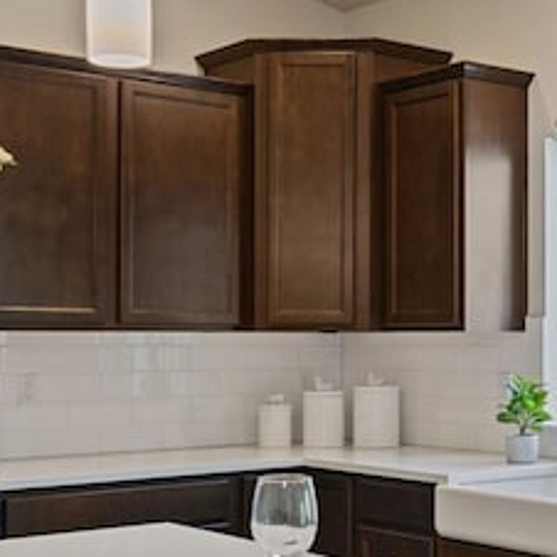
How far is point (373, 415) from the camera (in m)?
5.06
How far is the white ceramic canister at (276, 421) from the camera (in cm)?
510.9
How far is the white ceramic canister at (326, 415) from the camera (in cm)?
507.4
